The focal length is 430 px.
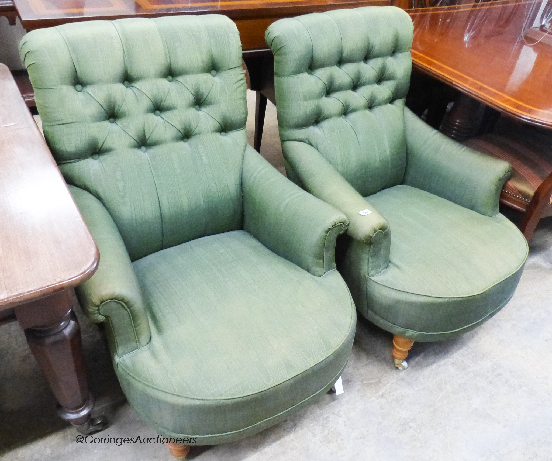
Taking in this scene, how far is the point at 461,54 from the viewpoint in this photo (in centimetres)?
180

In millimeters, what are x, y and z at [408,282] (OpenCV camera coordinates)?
(366, 145, 1188)

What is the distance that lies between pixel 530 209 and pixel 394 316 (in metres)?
0.72

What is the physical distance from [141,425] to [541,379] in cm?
126

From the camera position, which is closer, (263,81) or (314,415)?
(314,415)

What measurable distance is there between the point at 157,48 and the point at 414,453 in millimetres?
1306

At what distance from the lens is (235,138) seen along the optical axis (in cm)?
134

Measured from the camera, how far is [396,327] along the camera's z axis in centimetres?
123

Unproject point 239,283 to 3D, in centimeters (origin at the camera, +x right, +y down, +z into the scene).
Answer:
(-9, 14, 112)

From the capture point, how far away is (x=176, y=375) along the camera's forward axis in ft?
2.98

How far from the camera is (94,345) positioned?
1401mm

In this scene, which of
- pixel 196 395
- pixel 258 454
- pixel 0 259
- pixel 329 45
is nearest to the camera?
pixel 0 259

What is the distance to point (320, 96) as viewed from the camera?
1.43 meters

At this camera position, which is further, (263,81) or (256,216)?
(263,81)

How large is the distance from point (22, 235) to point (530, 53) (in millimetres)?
2110

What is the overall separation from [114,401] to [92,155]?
27.8 inches

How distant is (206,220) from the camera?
4.28 ft

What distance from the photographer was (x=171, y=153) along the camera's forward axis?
1.24 meters

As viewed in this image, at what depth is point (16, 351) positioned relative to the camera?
137cm

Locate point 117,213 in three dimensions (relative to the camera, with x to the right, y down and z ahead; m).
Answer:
(-0.43, -0.05, 1.17)

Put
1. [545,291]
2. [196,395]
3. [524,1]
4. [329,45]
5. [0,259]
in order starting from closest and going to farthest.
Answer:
[0,259]
[196,395]
[329,45]
[545,291]
[524,1]

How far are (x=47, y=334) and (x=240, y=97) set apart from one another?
2.75 ft
